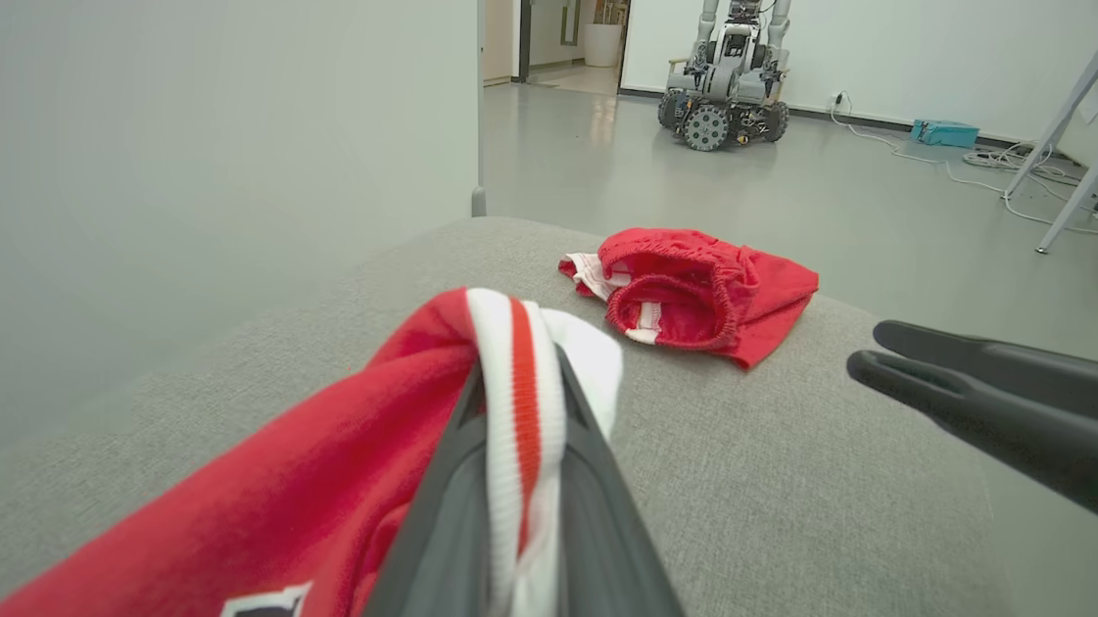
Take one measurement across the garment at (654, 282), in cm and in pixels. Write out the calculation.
Physical size ≈ 18.8 cm
Edge pixels: (562, 258), (797, 320)
Size in pixels = √((797 - 562)² + (320 - 258)²) = 243 px
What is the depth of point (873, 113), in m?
3.04
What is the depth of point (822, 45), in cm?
294.5
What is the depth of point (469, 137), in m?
0.96
